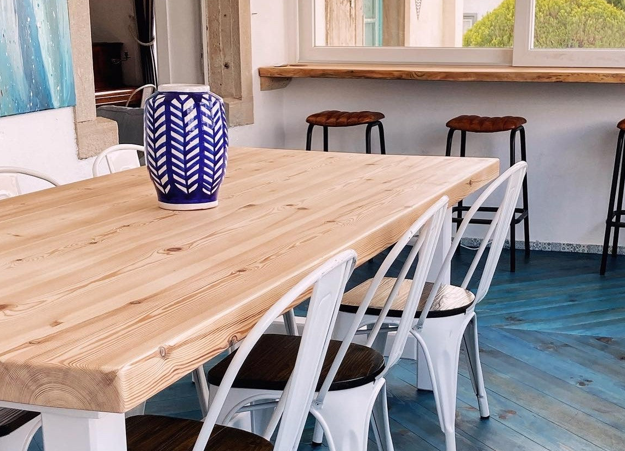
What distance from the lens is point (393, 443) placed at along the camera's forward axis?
261cm

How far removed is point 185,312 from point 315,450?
4.55 feet

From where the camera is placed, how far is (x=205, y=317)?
1.28m

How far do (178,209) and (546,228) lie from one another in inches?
131

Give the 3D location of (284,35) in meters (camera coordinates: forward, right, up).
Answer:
(5.50, -0.17, 1.17)

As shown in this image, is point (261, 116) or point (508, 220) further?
point (261, 116)

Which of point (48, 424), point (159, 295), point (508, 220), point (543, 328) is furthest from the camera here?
point (543, 328)

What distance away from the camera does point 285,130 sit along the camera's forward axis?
5510 millimetres

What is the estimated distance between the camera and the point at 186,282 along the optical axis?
58.0 inches

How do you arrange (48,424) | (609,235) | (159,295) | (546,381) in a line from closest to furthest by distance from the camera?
(48,424) < (159,295) < (546,381) < (609,235)

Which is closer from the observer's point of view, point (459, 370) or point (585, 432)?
point (585, 432)

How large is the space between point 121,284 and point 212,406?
303 millimetres

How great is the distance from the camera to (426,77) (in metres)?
4.80

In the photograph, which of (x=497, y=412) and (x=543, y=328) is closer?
(x=497, y=412)

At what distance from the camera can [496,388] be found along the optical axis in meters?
3.00

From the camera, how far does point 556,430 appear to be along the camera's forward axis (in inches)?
104

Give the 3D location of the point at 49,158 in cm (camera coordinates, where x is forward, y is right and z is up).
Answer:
(346, -102, 26)

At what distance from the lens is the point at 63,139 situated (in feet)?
11.6

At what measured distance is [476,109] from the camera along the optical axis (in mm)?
5023

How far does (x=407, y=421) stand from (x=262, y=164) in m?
0.93

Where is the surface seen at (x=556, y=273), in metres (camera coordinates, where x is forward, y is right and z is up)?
(4.49, 1.24, -0.24)

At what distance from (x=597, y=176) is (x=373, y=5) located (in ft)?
5.57

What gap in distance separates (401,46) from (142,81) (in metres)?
4.23
